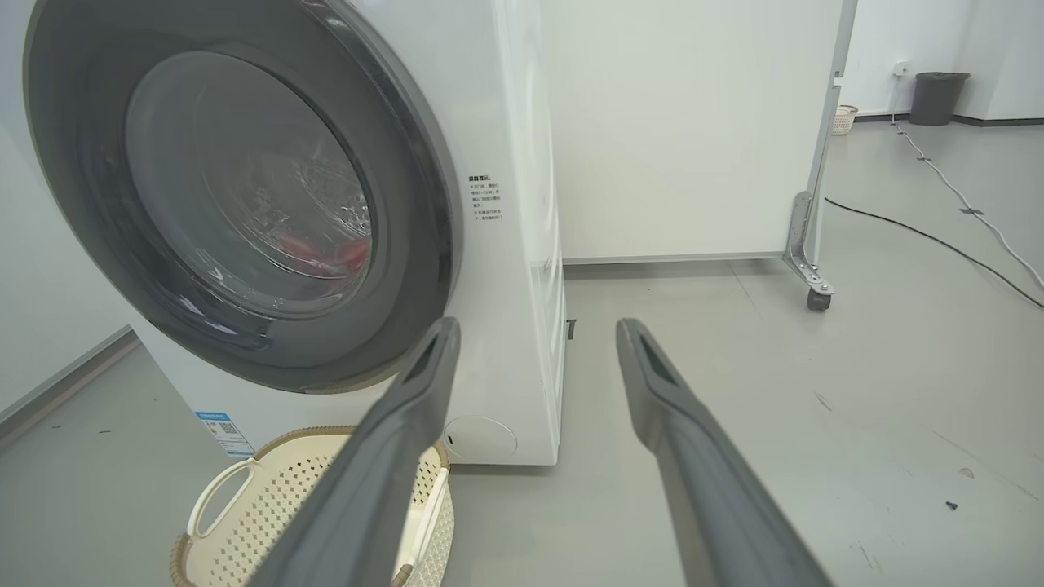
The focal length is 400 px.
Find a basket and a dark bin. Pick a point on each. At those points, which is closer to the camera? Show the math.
Basket: at (218, 553), depth ~ 42.5 cm
Dark bin: at (936, 92), depth ~ 199.0 cm
Comparison: 42.5 < 199.0
Closer: basket
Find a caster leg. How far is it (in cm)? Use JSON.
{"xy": [817, 300], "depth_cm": 82.4}
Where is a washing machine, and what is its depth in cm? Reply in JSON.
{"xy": [291, 145], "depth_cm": 41.6}
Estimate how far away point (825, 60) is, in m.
0.71
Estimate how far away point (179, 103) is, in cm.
39.2
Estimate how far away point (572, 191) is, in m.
0.93
